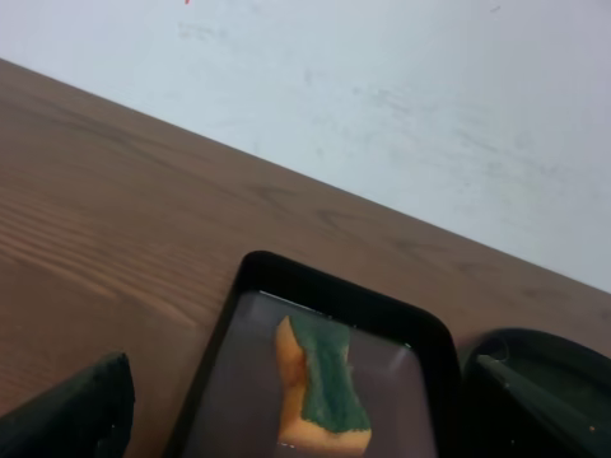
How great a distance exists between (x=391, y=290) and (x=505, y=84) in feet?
1.05

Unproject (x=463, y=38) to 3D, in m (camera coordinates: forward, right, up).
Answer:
(0.518, 0.198, 0.238)

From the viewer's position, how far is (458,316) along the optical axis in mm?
457

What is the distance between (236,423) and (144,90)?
0.49 m

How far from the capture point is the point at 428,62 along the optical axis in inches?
21.05

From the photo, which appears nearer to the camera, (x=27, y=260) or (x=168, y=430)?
(x=168, y=430)

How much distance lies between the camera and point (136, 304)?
1.013ft

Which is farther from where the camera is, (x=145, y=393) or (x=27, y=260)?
(x=27, y=260)

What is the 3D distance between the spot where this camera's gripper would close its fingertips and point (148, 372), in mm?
208

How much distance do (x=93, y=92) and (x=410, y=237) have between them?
1.623ft

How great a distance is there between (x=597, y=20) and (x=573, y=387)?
42.9cm

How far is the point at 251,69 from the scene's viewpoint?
1.812 feet

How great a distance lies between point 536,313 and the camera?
20.88 inches

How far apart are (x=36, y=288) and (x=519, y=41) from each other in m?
0.58

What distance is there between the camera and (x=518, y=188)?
2.017 ft

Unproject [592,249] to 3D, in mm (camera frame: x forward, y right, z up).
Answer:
(661, 459, -34)

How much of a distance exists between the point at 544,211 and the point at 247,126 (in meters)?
0.47

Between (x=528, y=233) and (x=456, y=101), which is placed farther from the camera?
(x=528, y=233)

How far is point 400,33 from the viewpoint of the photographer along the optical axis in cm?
51.9

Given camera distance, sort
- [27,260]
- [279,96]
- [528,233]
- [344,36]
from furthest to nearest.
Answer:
[528,233]
[279,96]
[344,36]
[27,260]

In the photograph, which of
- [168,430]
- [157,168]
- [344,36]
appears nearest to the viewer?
[168,430]

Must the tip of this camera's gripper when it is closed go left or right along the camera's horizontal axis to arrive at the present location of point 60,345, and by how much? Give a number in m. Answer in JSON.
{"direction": "left", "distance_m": 0.154}

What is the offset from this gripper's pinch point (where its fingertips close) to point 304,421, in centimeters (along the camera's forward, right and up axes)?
(15.1, 0.2, -8.1)

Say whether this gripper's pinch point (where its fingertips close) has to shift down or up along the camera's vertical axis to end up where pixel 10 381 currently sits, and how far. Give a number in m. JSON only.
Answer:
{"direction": "down", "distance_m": 0.053}

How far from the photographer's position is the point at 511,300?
0.53 metres

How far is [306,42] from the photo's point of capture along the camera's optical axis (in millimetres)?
531

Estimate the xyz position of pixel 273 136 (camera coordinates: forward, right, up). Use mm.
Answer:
(598, -47, 133)
